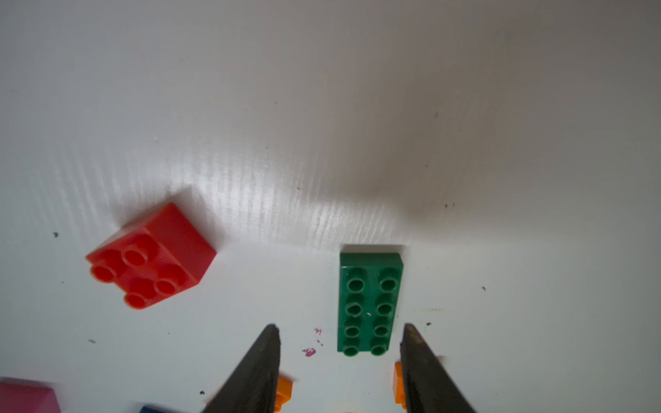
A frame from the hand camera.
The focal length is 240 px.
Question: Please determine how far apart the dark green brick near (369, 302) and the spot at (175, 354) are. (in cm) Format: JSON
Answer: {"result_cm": 13.2}

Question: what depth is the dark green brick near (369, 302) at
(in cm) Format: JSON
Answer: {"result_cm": 12.9}

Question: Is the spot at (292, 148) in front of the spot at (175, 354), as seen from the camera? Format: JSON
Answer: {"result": true}

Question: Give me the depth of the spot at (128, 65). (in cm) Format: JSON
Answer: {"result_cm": 9.1}

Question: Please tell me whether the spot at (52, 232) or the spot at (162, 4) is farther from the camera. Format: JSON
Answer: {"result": "spot at (52, 232)"}

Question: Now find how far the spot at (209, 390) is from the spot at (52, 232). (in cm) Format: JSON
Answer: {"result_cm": 13.5}

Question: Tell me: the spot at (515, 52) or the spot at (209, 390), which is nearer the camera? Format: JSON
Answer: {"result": "spot at (515, 52)"}

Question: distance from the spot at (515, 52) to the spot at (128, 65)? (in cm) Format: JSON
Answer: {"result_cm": 14.8}

